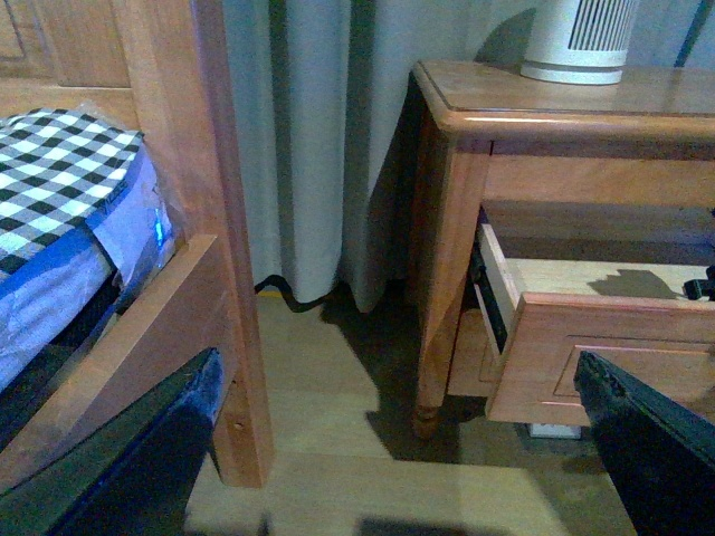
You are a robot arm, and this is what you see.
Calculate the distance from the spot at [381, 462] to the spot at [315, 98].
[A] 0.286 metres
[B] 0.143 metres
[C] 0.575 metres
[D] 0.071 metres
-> C
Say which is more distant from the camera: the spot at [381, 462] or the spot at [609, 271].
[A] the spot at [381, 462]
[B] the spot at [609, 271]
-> A
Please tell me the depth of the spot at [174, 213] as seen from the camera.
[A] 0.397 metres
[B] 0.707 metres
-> A
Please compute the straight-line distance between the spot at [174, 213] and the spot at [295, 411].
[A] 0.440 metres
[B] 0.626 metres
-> A
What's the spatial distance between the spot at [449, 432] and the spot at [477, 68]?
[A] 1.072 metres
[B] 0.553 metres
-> B
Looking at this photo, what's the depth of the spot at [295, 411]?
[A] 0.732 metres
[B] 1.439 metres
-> A
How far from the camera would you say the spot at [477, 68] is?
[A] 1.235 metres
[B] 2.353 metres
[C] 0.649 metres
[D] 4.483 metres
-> C
